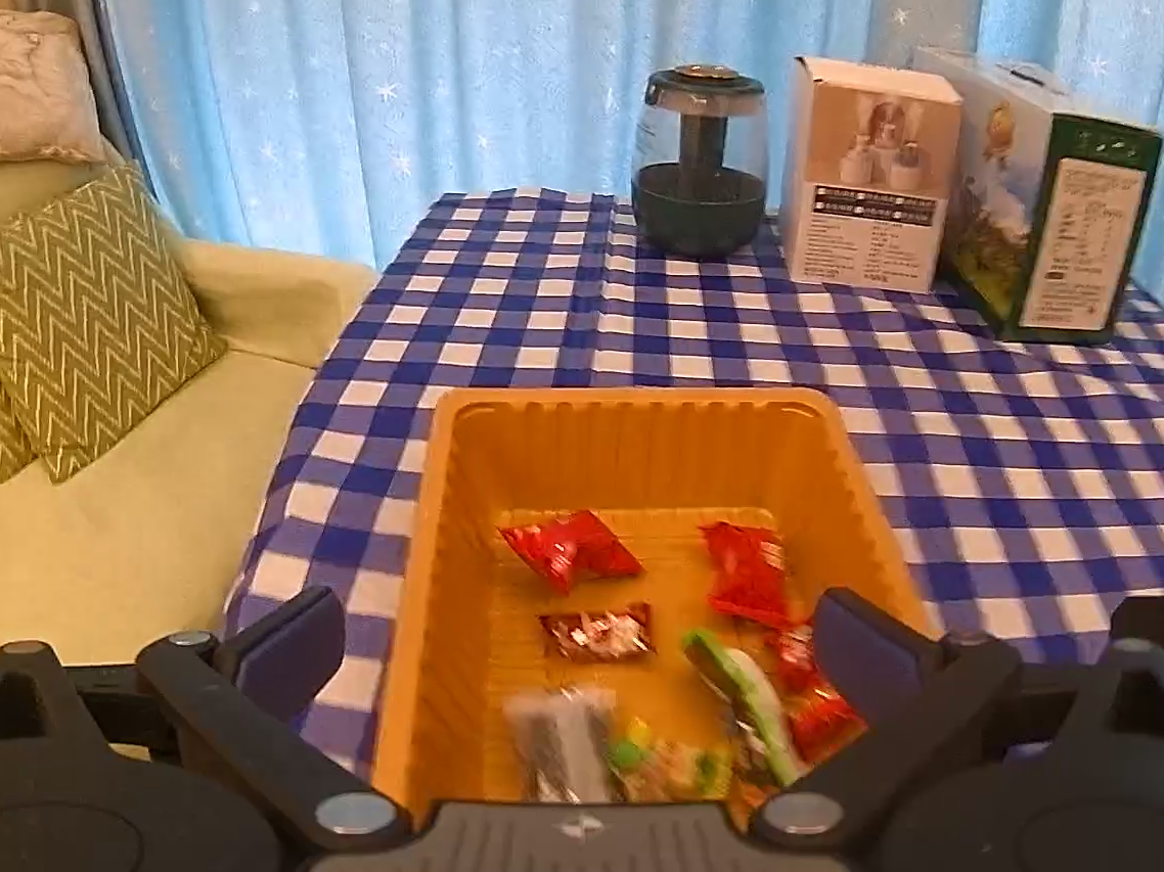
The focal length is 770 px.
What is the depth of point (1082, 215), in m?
0.505
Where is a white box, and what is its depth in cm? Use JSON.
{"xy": [867, 173], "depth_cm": 59.0}
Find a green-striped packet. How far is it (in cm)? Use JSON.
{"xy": [740, 684], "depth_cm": 29.6}
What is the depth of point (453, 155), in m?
1.057
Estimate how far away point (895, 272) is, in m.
0.635
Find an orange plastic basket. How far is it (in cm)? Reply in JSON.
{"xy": [458, 500], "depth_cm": 36.4}
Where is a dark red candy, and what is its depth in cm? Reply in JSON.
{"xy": [598, 635], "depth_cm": 33.9}
